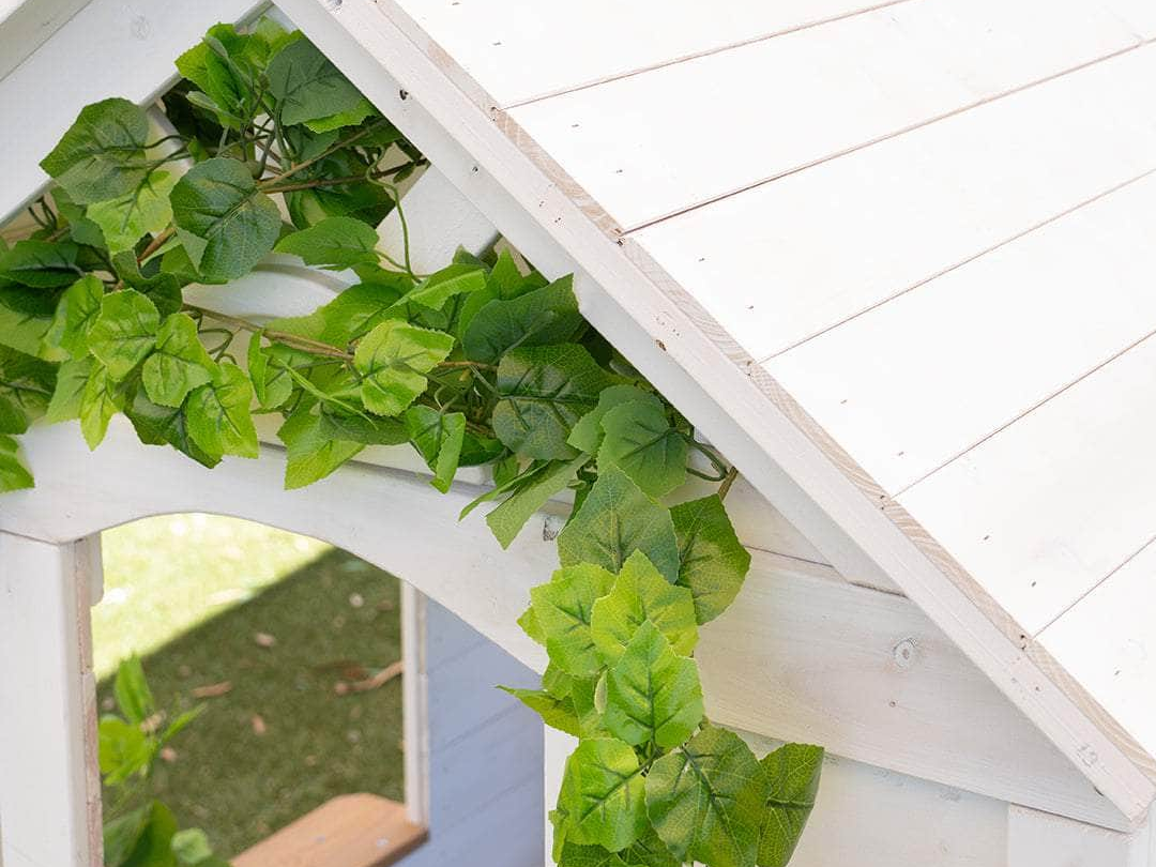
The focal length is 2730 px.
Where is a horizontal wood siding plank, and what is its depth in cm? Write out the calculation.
Position in the image: (771, 624)
Opposite edges: (31, 447), (1118, 817)
Size in pixels = √((1118 - 31)² + (817 - 447)²) = 1148 px
Actual size ≈ 76.1 cm
Depth = focal length × actual size / size in pixels = 2730 × 76.1 / 1148 = 181.0 cm
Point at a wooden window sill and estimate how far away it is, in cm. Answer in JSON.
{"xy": [321, 858], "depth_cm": 289.0}
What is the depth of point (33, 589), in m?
2.08
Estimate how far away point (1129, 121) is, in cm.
204.2
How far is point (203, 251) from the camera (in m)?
1.85
